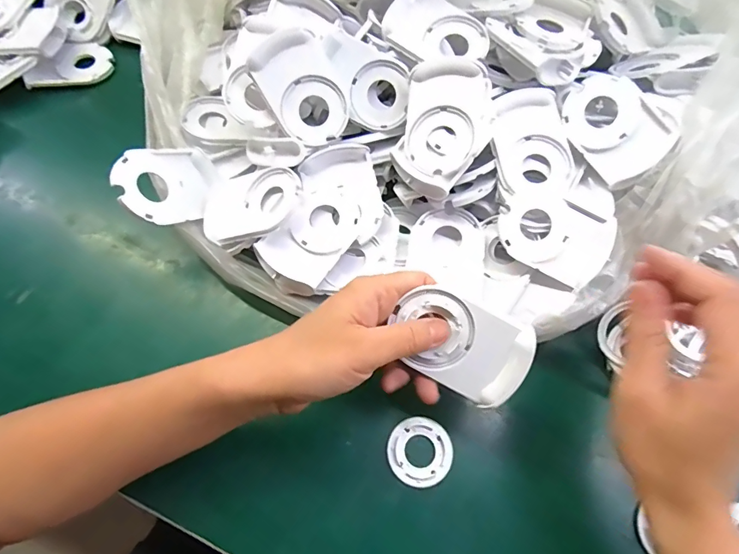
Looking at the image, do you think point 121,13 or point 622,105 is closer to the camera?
point 622,105

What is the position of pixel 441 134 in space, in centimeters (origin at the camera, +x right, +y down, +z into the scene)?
(5.5, -10.9, 32.9)

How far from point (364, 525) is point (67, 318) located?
0.877 ft

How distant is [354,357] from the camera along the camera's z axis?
0.22 metres

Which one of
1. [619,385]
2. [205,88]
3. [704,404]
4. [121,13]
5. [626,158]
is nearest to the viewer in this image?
[704,404]

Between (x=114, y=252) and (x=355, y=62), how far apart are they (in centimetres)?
25.0

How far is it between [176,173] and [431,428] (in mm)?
274

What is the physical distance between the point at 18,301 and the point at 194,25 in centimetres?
27.2

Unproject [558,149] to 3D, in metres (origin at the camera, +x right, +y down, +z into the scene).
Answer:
(0.145, -0.098, 0.328)

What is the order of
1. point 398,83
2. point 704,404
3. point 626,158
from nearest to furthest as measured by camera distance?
point 704,404
point 626,158
point 398,83

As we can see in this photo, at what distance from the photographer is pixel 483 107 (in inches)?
12.55

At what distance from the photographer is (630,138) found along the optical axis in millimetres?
319

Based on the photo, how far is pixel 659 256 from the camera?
22.3 cm

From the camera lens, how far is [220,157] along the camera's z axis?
14.88 inches

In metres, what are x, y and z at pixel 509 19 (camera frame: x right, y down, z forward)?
(0.114, -0.210, 0.351)

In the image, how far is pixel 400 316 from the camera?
0.26 m

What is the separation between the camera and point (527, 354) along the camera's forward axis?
245mm

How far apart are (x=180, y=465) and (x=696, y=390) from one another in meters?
0.29

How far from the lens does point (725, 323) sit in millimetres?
194

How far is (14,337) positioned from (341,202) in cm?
26.7

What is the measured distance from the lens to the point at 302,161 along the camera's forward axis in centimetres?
34.1

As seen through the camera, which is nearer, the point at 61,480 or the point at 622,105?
the point at 61,480

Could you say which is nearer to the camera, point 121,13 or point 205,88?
point 205,88
